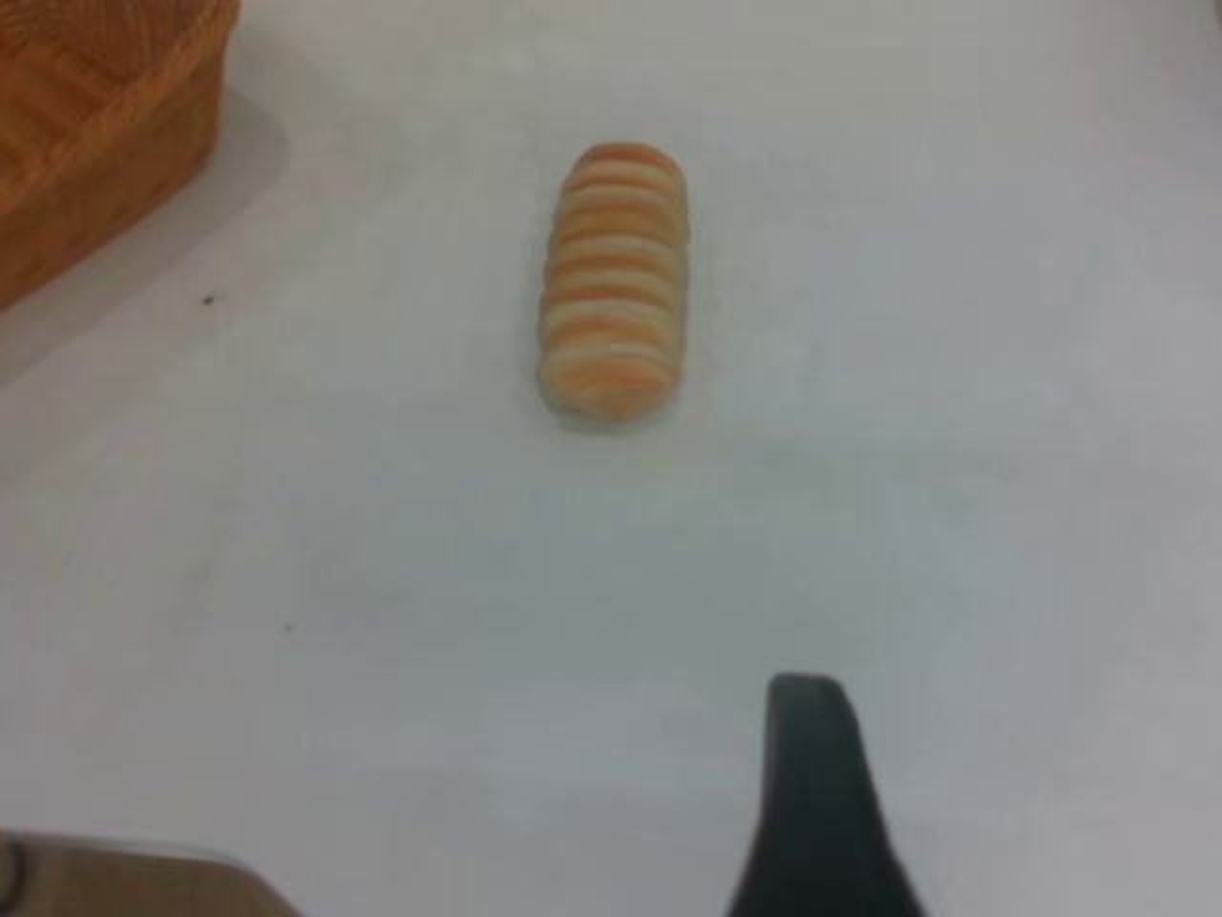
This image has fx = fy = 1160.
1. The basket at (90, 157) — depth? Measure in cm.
The basket at (90, 157) sits about 46.3 cm away.
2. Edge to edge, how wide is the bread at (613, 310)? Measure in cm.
I'd say 6.1 cm.
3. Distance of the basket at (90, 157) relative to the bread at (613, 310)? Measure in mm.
215 mm
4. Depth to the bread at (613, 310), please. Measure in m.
It's roughly 0.481 m from the lens.
